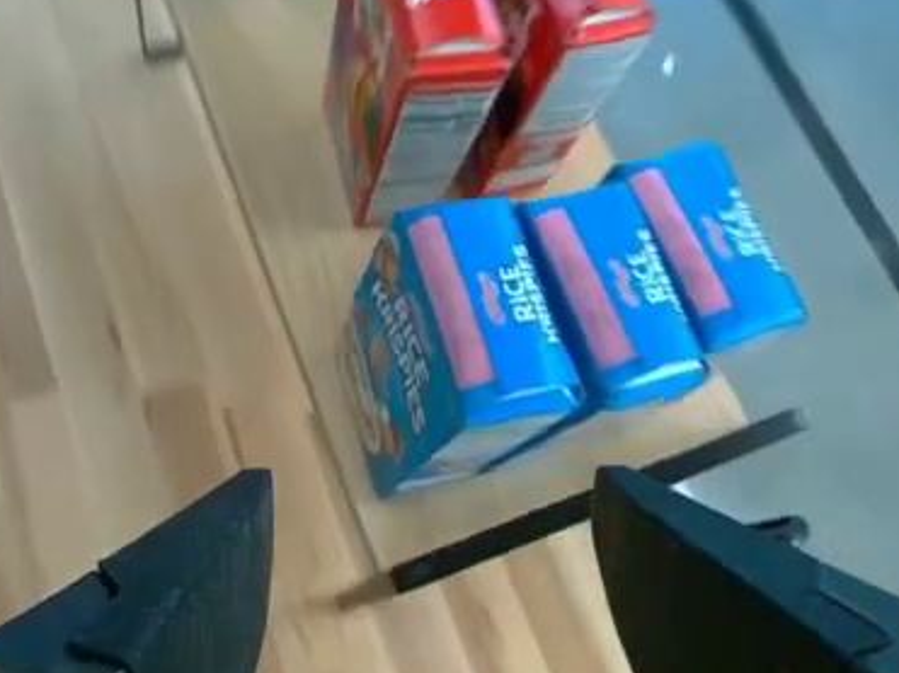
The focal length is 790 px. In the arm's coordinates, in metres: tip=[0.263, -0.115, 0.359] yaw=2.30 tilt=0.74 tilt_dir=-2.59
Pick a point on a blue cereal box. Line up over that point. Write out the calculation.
Blue cereal box: pixel (733, 279)
Where the gripper would land: (281, 623)
Error right in the image ≈ 0.124 m
Error up in the image ≈ 0.094 m
Image right, in the arm's axes = (cos(yaw), sin(yaw)) = (cos(2.30), sin(2.30)) = (-0.666, 0.746)
Image up, in the arm's axes = (-sin(yaw), cos(yaw)) = (-0.746, -0.666)
Move = error right × image right + error up × image up = 0.124 × (-0.666, 0.746) + 0.094 × (-0.746, -0.666) = (-0.153, 0.030) m
Goal = tip + move = (0.263, -0.115) + (-0.153, 0.030) = (0.110, -0.085) m
Distance to move = √((-0.153)² + 0.030²) = 0.156 m
Lined up to begin with (within 0.02 m)? 0.156 ≥ 0.02, so no
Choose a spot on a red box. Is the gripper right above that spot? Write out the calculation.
Red box: pixel (577, 15)
Where the gripper would land: (281, 623)
Error right in the image ≈ 0.081 m
Error up in the image ≈ 0.197 m
Image right, in the arm's axes = (cos(yaw), sin(yaw)) = (cos(2.30), sin(2.30)) = (-0.666, 0.746)
Image up, in the arm's axes = (-sin(yaw), cos(yaw)) = (-0.746, -0.666)
Move = error right × image right + error up × image up = 0.081 × (-0.666, 0.746) + 0.197 × (-0.746, -0.666) = (-0.201, -0.071) m
Goal = tip + move = (0.263, -0.115) + (-0.201, -0.071) = (0.062, -0.186) m
Distance to move = √((-0.201)² + (-0.071)²) = 0.213 m
Lined up (within 0.02 m)? 0.213 ≥ 0.02, so no
